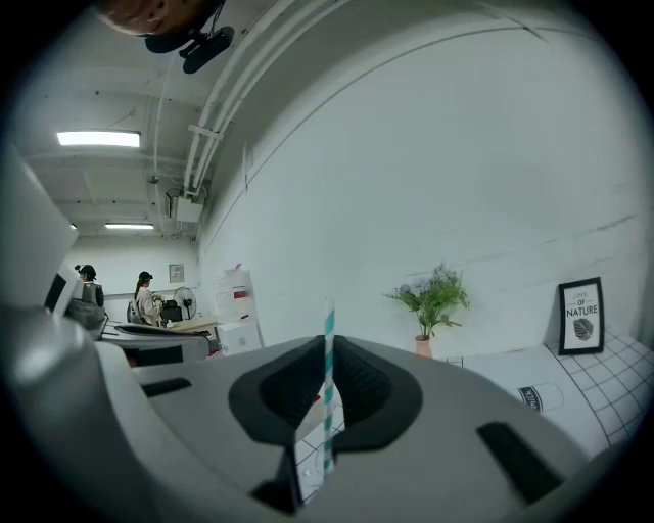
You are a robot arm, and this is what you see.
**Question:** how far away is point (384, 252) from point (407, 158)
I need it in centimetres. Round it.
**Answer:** The estimated distance from point (384, 252) to point (407, 158) is 38 centimetres.

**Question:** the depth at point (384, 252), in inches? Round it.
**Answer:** The range from the camera to point (384, 252) is 22 inches.

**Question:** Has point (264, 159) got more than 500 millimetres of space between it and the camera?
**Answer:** yes

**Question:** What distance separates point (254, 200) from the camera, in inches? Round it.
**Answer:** From the lens, point (254, 200) is about 50 inches away.

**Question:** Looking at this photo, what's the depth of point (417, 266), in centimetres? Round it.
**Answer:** Point (417, 266) lies at roughly 49 centimetres from the camera.

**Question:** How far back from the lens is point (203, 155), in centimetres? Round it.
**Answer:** Relative to the camera, point (203, 155) sits at a depth of 141 centimetres.

